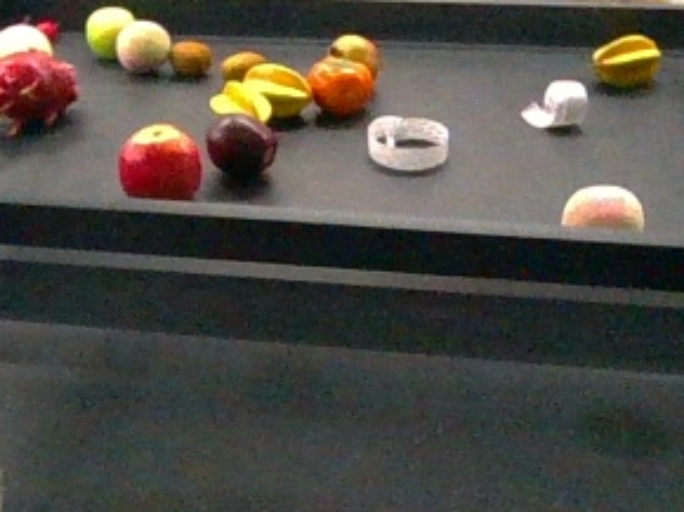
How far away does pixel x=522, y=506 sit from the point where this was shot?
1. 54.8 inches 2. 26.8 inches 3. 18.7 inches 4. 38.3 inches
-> 2
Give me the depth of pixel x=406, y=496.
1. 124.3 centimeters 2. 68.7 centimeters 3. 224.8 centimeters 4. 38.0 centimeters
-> 2
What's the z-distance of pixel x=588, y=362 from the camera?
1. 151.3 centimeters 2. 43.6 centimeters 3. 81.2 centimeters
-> 3
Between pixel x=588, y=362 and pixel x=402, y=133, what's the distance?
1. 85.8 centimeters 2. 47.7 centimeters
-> 2
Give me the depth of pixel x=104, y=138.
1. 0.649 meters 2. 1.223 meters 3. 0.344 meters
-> 2
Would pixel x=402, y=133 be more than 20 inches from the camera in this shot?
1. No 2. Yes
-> 2
